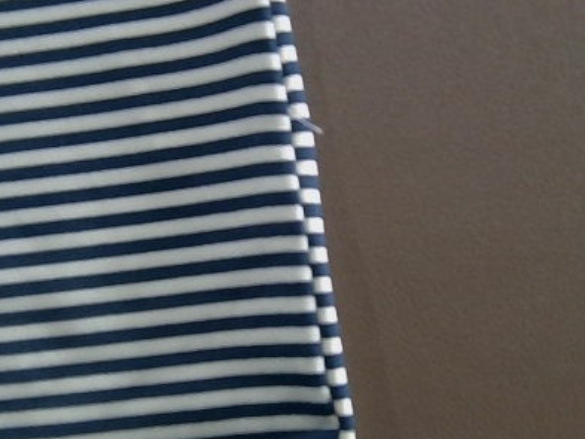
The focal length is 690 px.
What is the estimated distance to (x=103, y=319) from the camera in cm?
14.6

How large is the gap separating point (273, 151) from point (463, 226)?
0.045 meters

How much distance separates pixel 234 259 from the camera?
14.8 centimetres

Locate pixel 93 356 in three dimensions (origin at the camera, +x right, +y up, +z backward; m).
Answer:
(-0.043, -0.030, -0.146)

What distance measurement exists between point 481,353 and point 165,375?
0.068 meters

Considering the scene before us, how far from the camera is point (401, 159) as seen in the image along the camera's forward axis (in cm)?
15.3

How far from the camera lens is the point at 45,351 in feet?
0.478

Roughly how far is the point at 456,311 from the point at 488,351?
0.036 feet

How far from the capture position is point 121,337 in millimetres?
146

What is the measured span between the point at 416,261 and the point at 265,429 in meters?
0.049

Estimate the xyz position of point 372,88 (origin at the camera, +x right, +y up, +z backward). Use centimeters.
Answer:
(1.8, 2.9, -15.4)

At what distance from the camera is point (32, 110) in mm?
150

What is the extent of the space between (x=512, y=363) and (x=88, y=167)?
10.1 centimetres

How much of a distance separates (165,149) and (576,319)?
9.6 centimetres

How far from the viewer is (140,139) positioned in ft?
0.492

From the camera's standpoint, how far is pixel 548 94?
155 mm

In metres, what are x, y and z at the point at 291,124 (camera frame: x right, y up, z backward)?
(0.000, 0.021, -0.151)

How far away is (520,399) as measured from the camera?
149 mm
